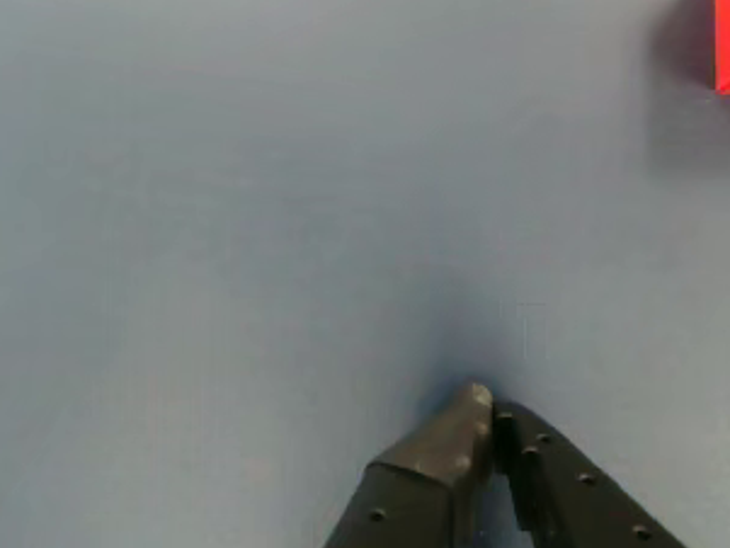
Q1. how far is it the spot at pixel (x=445, y=73) to the spot at pixel (x=345, y=141)
Use cm. Return JSON.
A1. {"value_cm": 2.8}

Q2. Camera-to-spot at pixel (x=445, y=73) range (cm)? Return JSON.
A2. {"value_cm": 13.1}

Q3. How far does the spot at pixel (x=32, y=241) sit from the spot at pixel (x=229, y=226) (cm)? Return JSON.
A3. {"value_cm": 4.7}

Q4. What's the straight distance from the spot at pixel (x=365, y=369) over to the spot at pixel (x=161, y=350) (cm)? Return JSON.
A4. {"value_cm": 4.6}

Q5. What distance is the spot at pixel (x=161, y=350) from the camera at (cm)? Return JSON.
A5. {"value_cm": 13.8}

